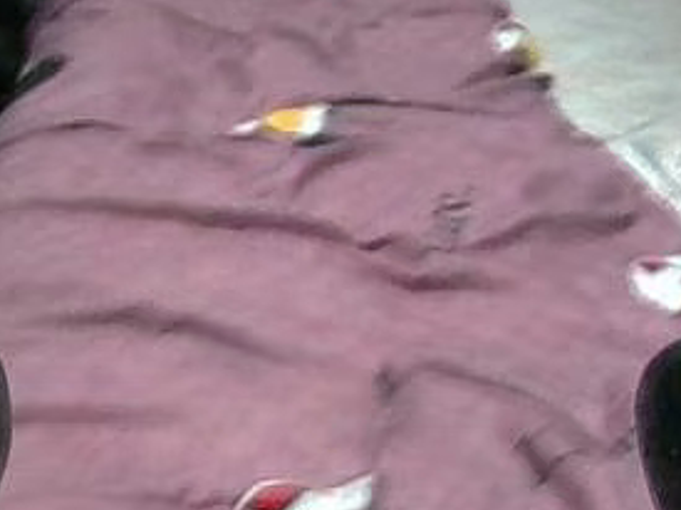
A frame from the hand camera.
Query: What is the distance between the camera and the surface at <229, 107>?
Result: approximately 804 mm
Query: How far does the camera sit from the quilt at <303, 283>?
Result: approximately 570 mm
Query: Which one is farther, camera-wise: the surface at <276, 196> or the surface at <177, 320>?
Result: the surface at <276, 196>
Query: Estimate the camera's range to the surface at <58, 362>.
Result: approximately 479 mm
